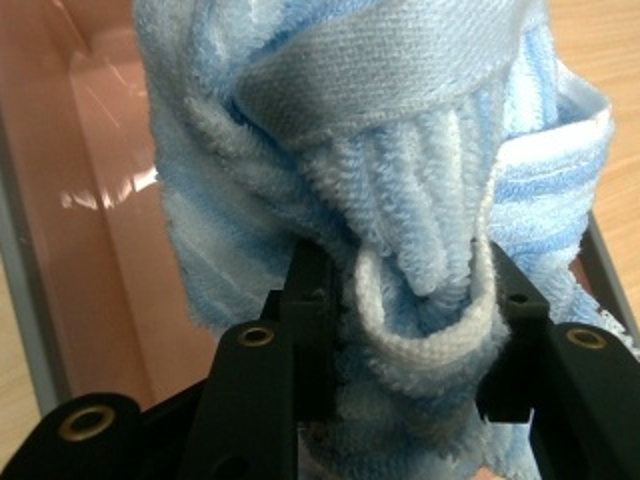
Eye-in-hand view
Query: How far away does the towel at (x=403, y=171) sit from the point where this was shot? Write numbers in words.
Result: seventy-four millimetres
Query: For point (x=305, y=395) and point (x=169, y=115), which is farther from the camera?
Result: point (x=169, y=115)
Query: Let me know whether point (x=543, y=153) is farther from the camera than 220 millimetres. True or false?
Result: false
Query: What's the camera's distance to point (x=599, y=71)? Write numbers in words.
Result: three hundred one millimetres
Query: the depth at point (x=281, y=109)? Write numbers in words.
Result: eighty millimetres
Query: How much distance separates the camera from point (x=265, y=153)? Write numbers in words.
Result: eighty-seven millimetres
